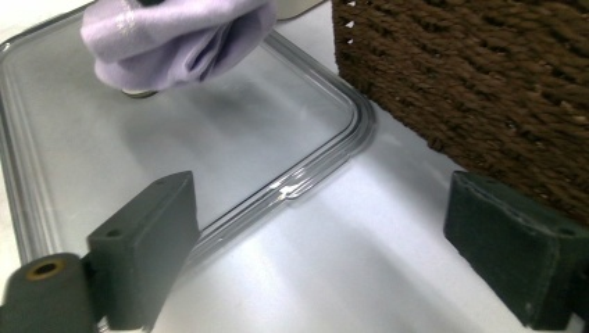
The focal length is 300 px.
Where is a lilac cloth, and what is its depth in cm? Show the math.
Position in the image: (164, 45)
Edges: (86, 45), (257, 45)
Apparent size = 257 - 86 = 171 px
Actual size ≈ 7.9 cm
Distance = focal length · actual size / apparent size = 300 · 7.9 / 171 = 13.9 cm
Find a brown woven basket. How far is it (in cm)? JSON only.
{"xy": [473, 65], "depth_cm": 12.1}
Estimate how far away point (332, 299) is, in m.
0.130
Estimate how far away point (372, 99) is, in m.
0.184
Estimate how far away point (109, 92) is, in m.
0.226
